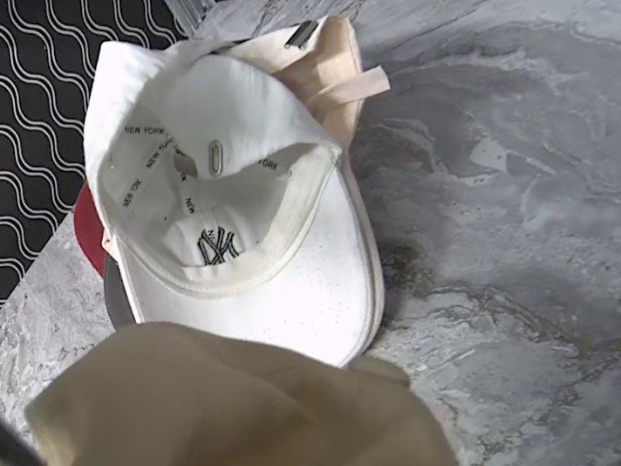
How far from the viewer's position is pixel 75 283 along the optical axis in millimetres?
650

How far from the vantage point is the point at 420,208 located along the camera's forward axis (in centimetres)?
51.8

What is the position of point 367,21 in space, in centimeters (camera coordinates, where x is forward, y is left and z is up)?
(69.6, -4.5, 19.8)

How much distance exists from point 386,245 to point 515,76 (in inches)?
6.29

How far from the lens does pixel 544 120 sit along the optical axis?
0.52 meters

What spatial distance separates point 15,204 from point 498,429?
0.63 meters

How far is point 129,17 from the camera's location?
0.88 meters

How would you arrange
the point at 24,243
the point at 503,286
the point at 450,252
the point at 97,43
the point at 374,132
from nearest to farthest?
1. the point at 503,286
2. the point at 450,252
3. the point at 374,132
4. the point at 24,243
5. the point at 97,43

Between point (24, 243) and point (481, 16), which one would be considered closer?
point (481, 16)

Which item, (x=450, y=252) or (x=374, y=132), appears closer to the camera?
(x=450, y=252)

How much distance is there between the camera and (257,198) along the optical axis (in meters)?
0.47

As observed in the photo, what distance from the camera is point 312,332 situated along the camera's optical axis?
1.484 ft

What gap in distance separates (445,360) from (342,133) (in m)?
0.16

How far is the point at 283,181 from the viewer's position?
0.47 m

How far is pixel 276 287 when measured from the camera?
455 mm

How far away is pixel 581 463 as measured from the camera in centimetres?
36.8

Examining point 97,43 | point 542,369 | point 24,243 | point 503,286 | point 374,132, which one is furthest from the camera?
point 97,43

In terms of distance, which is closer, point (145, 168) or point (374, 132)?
point (145, 168)

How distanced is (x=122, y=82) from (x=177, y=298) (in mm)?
154

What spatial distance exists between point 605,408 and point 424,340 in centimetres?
10.1

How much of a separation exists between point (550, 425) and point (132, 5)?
75.1 centimetres

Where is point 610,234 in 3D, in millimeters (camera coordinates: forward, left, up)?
(448, -166, -6)

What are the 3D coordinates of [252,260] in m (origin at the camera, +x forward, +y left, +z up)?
(0.464, 0.044, -0.019)
